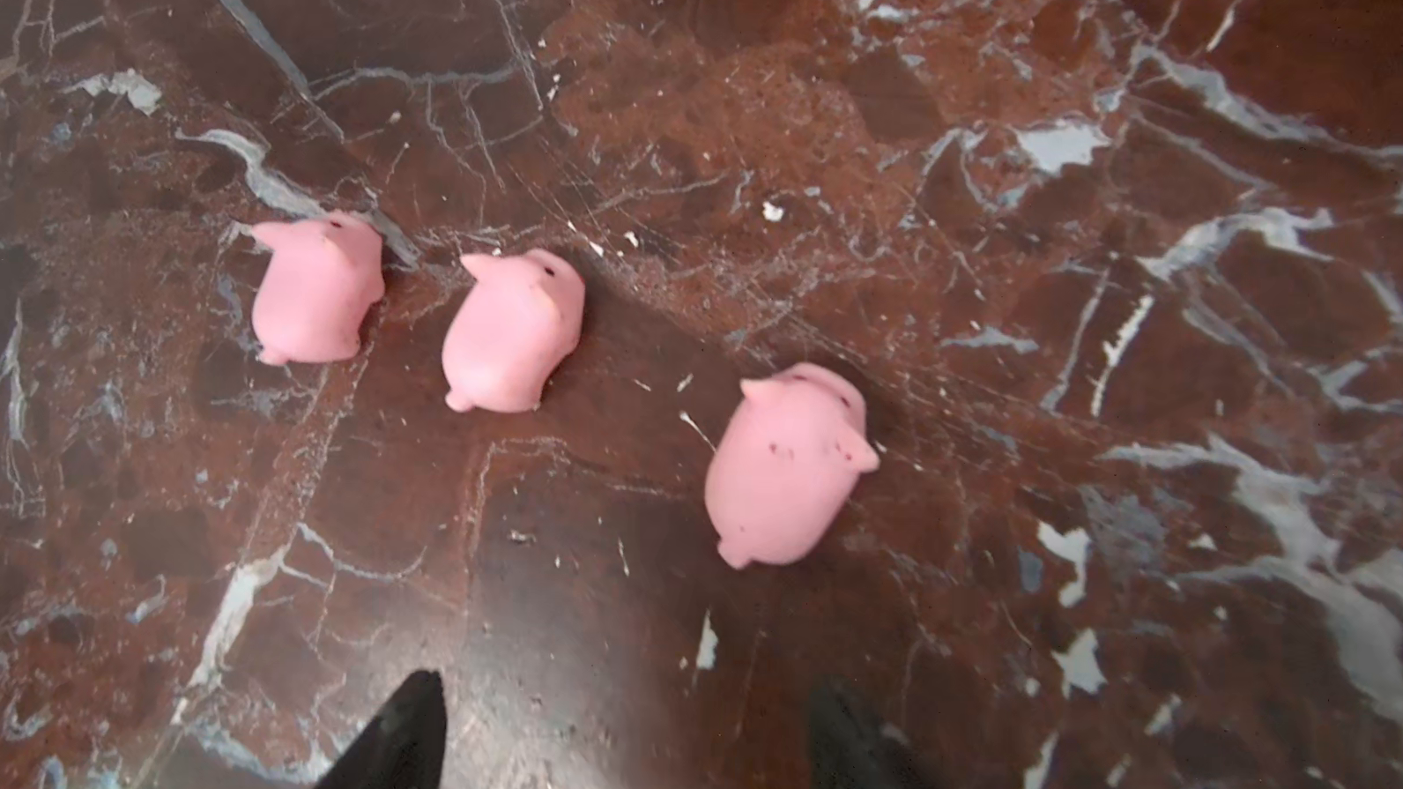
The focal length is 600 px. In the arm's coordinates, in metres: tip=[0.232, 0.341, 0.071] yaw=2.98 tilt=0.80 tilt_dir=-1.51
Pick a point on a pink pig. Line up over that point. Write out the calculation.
Pink pig: pixel (790, 459)
Going straight down, the gripper lands at: (677, 651)
Error right in the image ≈ 0.030 m
Error up in the image ≈ 0.040 m
Image right, in the arm's axes = (cos(yaw), sin(yaw)) = (cos(2.98), sin(2.98)) = (-0.987, 0.161)
Image up, in the arm's axes = (-sin(yaw), cos(yaw)) = (-0.161, -0.987)
Move = error right * image right + error up * image up = 0.030 * (-0.987, 0.161) + 0.040 * (-0.161, -0.987) = (-0.036, -0.035) m
Goal = tip + move = (0.232, 0.341) + (-0.036, -0.035) = (0.196, 0.306) m
Length of the move = sqrt((-0.036)^2 + (-0.035)^2) = 0.050 m
Lined up before the move (within 0.02 m)? 0.050 >= 0.02, so no
